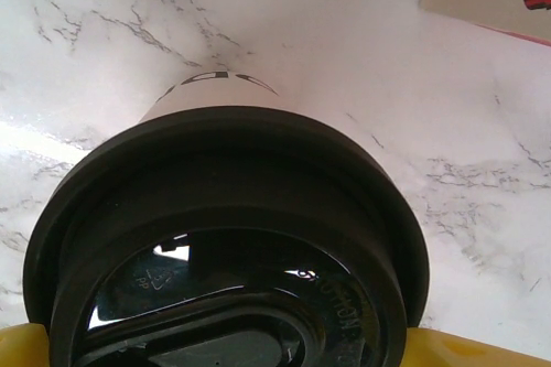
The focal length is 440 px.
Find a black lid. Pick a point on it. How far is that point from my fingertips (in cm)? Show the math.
Where the fingertips would meet: at (222, 347), depth ≈ 9.3 cm
Black lid: at (226, 267), depth ≈ 7.8 cm
Ahead = object depth - fingertip depth = 7.8 - 9.3 = -1.5 cm
Right of the fingertips ≈ 0.1 cm
Down from the fingertips ≈ -2.0 cm
Distance = √(ahead² + right² + down²) = √((-1.5)² + 0.1² + (-2.0)²) = 2.5 cm
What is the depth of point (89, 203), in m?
0.086
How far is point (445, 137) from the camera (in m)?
0.198
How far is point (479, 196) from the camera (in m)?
0.212
